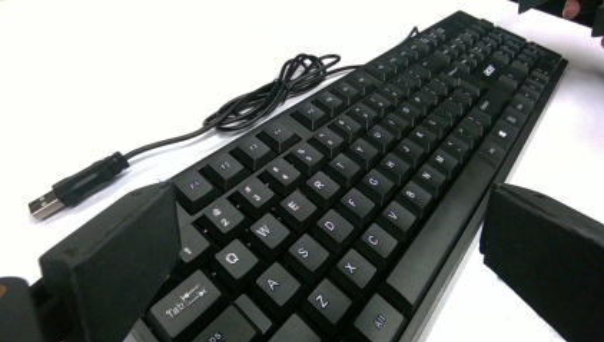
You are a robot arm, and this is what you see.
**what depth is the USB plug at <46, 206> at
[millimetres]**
Around 145 millimetres

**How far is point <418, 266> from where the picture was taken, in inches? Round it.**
Around 6 inches

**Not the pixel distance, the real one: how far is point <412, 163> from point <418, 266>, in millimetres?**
Around 65 millimetres

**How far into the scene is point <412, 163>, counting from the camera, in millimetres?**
Around 183 millimetres

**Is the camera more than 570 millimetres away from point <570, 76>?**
No

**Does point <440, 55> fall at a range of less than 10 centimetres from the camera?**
No

